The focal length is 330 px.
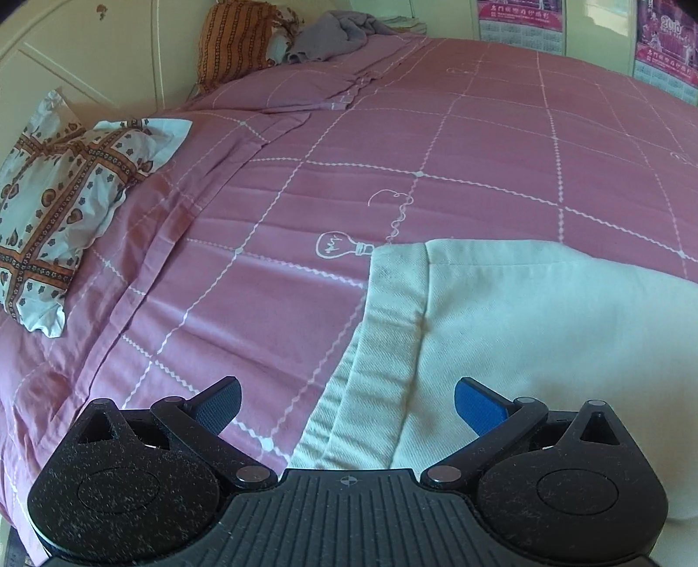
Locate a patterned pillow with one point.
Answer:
[66, 192]

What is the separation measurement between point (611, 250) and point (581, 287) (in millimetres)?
79

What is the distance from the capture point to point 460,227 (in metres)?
0.273

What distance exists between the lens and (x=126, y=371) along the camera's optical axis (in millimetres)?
264

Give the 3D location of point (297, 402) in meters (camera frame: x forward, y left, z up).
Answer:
(0.219, 0.036, -0.069)

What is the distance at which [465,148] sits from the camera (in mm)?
329

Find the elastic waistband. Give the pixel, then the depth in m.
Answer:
(384, 349), 0.200 m

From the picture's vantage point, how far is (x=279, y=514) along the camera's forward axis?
5.0 cm

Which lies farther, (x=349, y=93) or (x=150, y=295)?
(x=349, y=93)

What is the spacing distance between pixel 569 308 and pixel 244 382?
0.809 ft

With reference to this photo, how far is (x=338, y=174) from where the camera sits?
1.157 feet

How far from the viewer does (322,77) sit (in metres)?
0.525

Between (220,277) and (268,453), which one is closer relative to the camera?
(268,453)

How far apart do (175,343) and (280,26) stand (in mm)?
871

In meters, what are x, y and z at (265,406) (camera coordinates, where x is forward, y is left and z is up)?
(0.220, 0.059, -0.073)

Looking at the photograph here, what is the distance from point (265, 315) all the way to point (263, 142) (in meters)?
0.300

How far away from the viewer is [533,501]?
48 mm

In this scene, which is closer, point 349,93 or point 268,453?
point 268,453

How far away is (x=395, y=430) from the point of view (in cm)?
17.6
